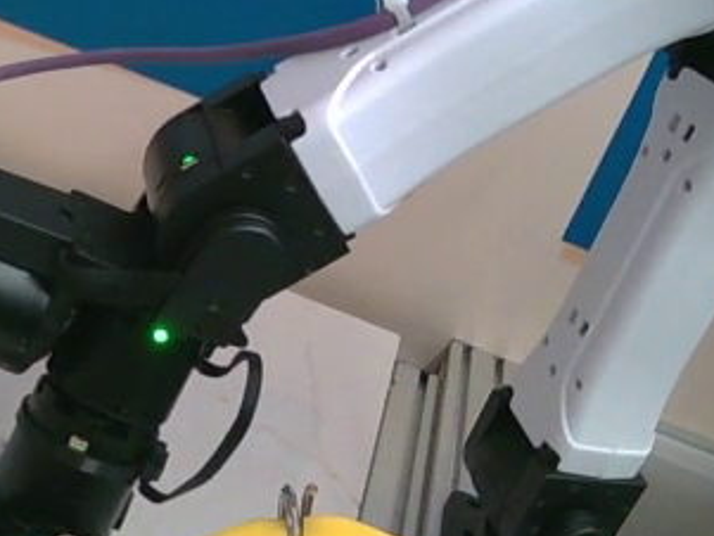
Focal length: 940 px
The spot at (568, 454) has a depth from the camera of 18.7 inches.
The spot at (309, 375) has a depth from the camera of 28.4 inches.
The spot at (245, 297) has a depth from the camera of 13.4 inches.
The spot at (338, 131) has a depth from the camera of 13.2 inches.
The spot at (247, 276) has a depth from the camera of 13.2 inches.
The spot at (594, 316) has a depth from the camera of 18.2 inches.
